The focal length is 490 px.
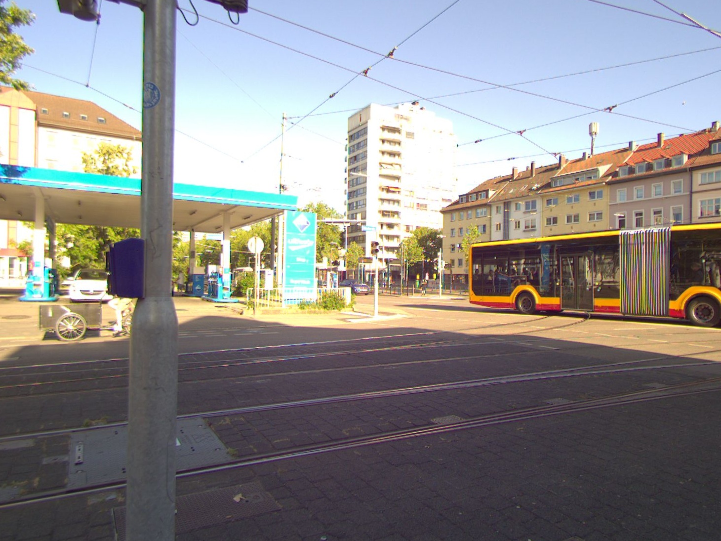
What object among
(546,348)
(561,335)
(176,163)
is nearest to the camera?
(176,163)

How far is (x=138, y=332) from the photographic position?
12.2 m

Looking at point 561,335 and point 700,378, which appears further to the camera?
point 561,335

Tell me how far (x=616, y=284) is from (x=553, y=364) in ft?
38.9

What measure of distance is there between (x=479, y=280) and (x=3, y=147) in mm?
49477

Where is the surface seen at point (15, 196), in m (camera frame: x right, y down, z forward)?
(-16.50, -3.38, 23.48)

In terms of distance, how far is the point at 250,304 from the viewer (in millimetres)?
17978

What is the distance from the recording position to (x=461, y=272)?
79.2ft

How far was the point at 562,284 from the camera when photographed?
1947 cm

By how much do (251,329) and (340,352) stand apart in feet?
15.4

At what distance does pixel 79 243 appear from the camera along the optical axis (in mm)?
49262

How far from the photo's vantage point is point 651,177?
5825 centimetres

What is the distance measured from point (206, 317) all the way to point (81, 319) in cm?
455

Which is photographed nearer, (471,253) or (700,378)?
(700,378)

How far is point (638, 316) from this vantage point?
686 inches

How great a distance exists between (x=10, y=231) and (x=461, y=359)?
54.8m

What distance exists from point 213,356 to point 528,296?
52.4 ft

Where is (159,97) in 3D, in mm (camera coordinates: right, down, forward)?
(-678, -561, 1655)

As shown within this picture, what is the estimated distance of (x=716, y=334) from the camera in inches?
483

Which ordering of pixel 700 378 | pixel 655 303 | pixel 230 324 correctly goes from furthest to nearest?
1. pixel 655 303
2. pixel 230 324
3. pixel 700 378

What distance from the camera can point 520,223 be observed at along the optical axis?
7543cm

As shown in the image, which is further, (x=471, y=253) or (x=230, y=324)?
(x=471, y=253)

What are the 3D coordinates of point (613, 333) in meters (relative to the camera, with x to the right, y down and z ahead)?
(6.35, 1.53, 12.13)
